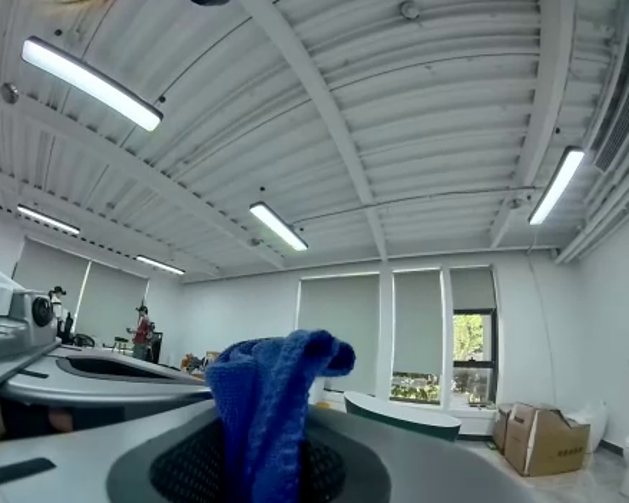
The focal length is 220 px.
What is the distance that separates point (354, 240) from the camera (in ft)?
11.953

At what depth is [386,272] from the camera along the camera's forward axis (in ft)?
12.513

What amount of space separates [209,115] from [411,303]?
3.656 meters

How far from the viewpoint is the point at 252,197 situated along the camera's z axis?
2645 mm

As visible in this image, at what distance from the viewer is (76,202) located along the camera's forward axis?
2.194 meters

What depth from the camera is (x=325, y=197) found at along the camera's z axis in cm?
270.1

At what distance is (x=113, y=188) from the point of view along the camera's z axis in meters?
2.153

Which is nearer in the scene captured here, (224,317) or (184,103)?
(184,103)

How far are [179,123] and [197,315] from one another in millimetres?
4404

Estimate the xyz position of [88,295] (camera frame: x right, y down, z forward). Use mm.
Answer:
(-4915, 763, 3086)

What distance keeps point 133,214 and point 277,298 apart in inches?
119.07

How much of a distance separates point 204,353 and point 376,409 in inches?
155.38

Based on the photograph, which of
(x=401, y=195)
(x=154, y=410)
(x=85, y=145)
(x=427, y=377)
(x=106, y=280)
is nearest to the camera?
(x=154, y=410)

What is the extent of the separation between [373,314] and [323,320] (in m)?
0.892

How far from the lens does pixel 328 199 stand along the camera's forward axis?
274.0 centimetres

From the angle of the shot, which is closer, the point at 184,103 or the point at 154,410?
the point at 154,410

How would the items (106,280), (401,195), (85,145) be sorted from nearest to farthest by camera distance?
1. (85,145)
2. (401,195)
3. (106,280)

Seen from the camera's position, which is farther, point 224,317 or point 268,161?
point 224,317

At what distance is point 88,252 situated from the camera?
10.667 feet

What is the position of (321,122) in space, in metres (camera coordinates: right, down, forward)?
(0.102, -1.101, 1.829)

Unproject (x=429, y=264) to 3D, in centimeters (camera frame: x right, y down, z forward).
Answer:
(188.8, 15.9, 358.0)

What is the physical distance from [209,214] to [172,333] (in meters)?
3.770

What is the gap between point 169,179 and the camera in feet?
7.121
